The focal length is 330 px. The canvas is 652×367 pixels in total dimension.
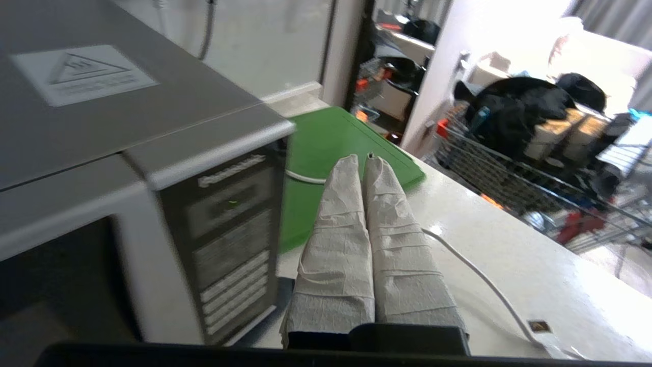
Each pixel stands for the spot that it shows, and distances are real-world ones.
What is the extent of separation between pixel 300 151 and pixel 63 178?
19.83 inches

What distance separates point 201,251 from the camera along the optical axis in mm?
225

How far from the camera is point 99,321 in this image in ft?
0.61

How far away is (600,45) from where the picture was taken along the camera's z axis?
281.3 centimetres

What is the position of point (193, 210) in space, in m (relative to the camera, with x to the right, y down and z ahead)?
(-0.081, 0.016, 0.201)

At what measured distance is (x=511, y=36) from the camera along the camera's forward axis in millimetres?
2155

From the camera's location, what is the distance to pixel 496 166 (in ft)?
3.40

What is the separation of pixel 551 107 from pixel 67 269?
1217mm

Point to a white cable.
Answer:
(482,273)

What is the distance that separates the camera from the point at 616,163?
81.7 cm

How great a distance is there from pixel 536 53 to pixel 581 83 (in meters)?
0.85

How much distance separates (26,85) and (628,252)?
8.835 feet

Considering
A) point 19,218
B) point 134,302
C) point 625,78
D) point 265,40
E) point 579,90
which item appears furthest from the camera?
point 625,78

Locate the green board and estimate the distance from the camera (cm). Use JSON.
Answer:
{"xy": [326, 148], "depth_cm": 67.2}

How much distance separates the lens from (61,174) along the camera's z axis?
16.4cm

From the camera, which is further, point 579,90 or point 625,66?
point 625,66

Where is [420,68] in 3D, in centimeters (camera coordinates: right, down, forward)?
(43.0, -53.3, 151.1)

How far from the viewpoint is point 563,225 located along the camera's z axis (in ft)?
3.23

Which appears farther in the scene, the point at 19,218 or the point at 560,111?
the point at 560,111
